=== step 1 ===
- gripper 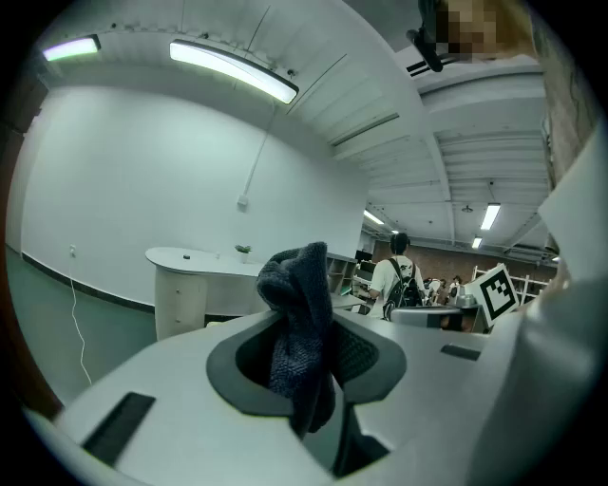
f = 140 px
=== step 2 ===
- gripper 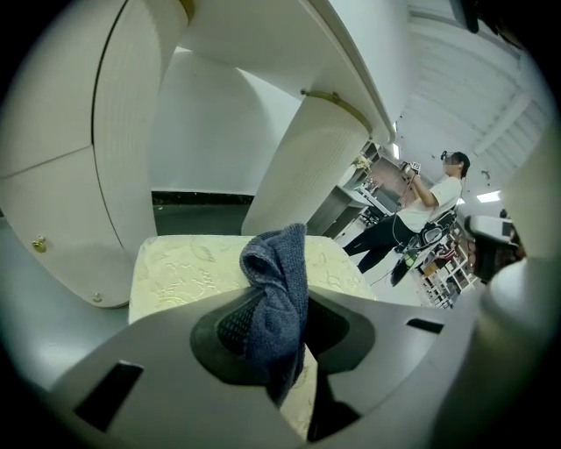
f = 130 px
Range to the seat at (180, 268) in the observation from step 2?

It's 10 cm away.

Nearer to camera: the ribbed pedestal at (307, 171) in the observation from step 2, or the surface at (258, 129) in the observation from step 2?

The ribbed pedestal at (307, 171) in the observation from step 2, I think.

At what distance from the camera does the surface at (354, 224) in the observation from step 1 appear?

237 cm from the camera.

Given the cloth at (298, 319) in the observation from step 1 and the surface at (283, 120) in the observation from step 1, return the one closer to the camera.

Going with the cloth at (298, 319) in the observation from step 1.

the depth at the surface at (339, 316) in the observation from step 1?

It's about 9 cm away.

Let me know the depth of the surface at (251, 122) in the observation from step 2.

Looks like 57 cm.

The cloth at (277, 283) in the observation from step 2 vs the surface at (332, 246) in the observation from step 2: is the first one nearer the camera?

Yes

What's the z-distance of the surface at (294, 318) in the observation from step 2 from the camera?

About 7 cm from the camera.

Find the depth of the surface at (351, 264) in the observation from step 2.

24 cm from the camera.

